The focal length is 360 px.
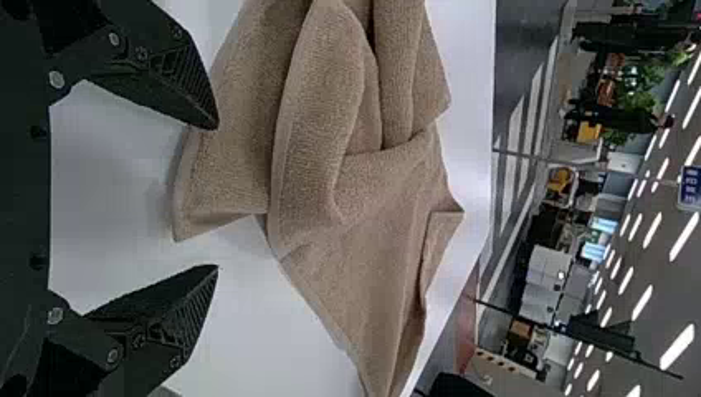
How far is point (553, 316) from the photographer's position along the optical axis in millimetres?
7941

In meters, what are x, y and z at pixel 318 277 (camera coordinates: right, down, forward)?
(-0.029, 0.071, 0.319)

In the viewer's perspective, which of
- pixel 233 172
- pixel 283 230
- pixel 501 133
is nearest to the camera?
pixel 233 172

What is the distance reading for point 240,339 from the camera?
0.857 ft

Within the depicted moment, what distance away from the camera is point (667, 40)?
5088mm

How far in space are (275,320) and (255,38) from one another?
208mm

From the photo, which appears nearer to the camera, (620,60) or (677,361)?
(677,361)

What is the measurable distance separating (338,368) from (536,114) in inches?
241.23

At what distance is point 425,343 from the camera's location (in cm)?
67.6

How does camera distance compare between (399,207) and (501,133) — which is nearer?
(399,207)

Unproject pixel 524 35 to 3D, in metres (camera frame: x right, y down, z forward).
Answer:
(1.917, -1.778, 3.910)

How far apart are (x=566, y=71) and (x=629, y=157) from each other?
4.037 meters

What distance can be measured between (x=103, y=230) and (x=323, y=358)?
269mm

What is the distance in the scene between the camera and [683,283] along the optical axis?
5388 millimetres

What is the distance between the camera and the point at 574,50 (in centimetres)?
682.3

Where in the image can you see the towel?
(356,199)

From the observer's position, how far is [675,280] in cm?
569.6

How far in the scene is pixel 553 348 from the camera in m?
8.450
